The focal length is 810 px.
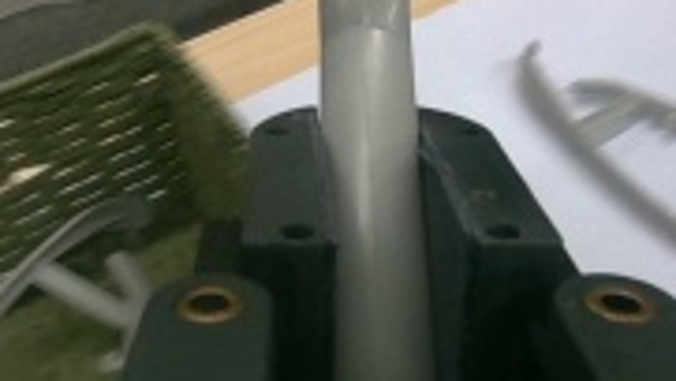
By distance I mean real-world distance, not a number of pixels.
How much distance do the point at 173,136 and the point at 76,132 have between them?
50 millimetres

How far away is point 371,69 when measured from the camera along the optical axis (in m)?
0.11

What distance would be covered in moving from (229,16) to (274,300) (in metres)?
1.59

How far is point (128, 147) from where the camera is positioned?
1.283ft

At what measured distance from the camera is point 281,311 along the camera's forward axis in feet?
0.27

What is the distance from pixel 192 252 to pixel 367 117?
32.3 cm

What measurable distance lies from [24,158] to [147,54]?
0.241 feet

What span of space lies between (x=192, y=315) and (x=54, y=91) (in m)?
0.30

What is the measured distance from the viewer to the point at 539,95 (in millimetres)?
494

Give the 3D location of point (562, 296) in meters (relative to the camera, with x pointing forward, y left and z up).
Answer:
(0.075, -0.020, -0.009)

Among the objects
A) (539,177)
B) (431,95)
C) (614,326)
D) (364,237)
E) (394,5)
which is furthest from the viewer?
(431,95)

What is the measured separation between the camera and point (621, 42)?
1.751ft

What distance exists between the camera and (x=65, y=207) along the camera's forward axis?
39.0 centimetres

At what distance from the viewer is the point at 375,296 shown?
0.09m

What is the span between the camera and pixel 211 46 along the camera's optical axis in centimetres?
56.7

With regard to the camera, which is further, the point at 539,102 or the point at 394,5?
the point at 539,102

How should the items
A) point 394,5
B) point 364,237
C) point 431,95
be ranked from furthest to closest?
point 431,95 > point 394,5 > point 364,237

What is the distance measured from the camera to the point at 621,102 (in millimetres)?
495

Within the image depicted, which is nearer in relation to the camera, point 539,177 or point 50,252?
point 50,252

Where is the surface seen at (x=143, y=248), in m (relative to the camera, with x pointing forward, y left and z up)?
(0.417, 0.101, -0.030)

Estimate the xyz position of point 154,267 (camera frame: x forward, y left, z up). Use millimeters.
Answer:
(410, 93, -38)

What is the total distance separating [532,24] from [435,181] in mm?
481

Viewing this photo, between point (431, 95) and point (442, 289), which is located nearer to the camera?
point (442, 289)
